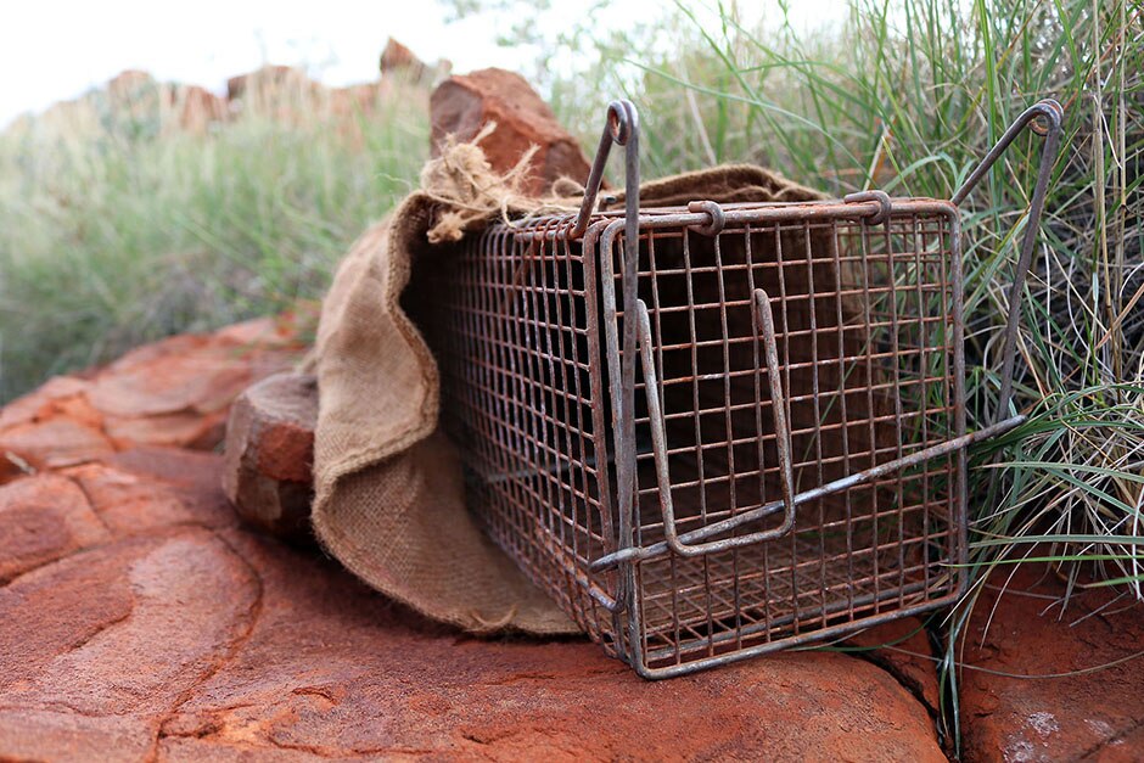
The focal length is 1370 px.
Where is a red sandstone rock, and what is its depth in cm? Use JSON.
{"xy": [273, 454], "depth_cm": 79.5}
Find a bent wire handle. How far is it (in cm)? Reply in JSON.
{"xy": [628, 359], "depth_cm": 57.3}
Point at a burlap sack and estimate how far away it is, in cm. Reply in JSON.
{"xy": [397, 421], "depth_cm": 77.3}
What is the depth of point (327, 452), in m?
0.761
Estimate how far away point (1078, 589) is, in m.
0.672
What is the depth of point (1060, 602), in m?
0.667
